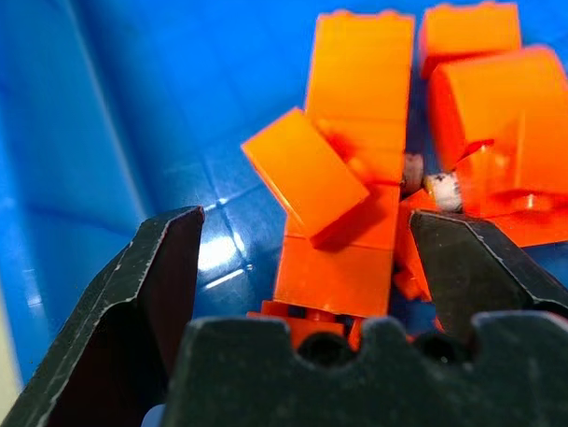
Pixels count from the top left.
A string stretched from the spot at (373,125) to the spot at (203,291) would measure 0.079 m.
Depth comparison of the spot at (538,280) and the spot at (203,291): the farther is the spot at (203,291).
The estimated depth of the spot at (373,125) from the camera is 0.111 m.
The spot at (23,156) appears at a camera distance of 0.094 m.
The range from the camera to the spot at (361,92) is 0.115 m.
